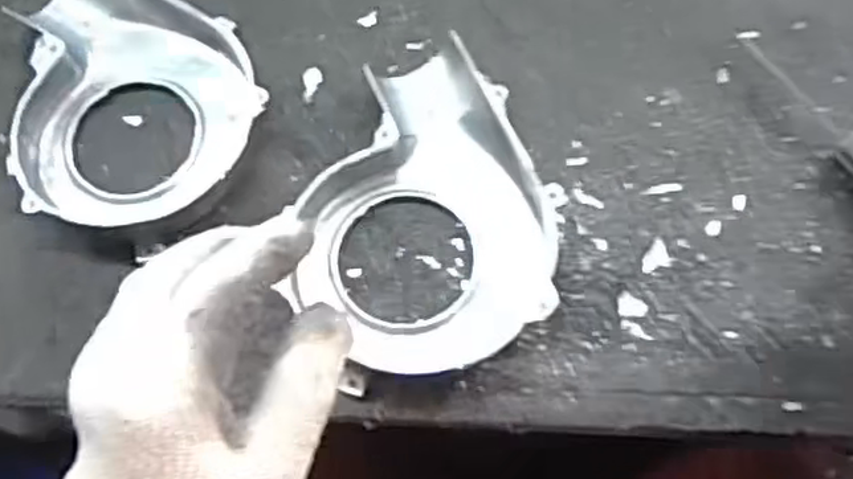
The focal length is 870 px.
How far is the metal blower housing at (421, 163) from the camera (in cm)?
50.3
